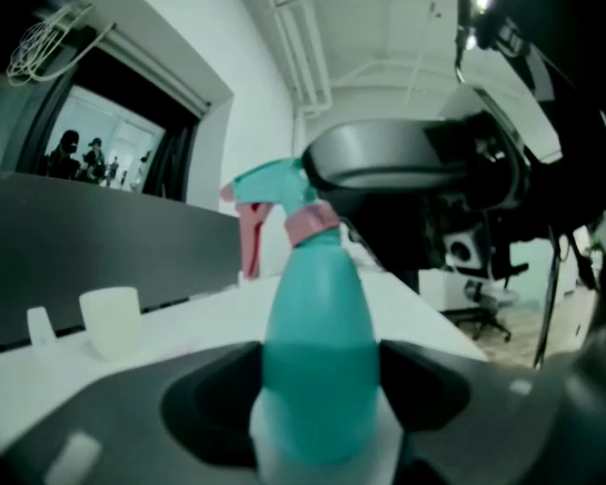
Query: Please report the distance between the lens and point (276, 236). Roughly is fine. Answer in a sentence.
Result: By my estimate, point (276, 236) is 54 inches from the camera.
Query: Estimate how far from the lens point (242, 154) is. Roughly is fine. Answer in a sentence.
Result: From the lens, point (242, 154) is about 36 inches away.
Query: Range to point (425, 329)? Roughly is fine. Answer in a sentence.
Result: The range from the camera to point (425, 329) is 8 inches.
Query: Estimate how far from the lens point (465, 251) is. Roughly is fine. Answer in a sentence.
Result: Seen from the camera, point (465, 251) lies at a depth of 3 inches.
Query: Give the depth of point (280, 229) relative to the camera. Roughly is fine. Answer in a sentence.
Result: Point (280, 229) appears at a camera distance of 59 inches.
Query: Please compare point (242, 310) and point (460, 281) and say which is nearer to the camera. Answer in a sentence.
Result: Point (242, 310) and point (460, 281) differ in depth, and the closer of them is point (242, 310).
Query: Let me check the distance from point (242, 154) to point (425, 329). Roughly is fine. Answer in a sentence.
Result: The Euclidean distance from point (242, 154) to point (425, 329) measures 43 inches.
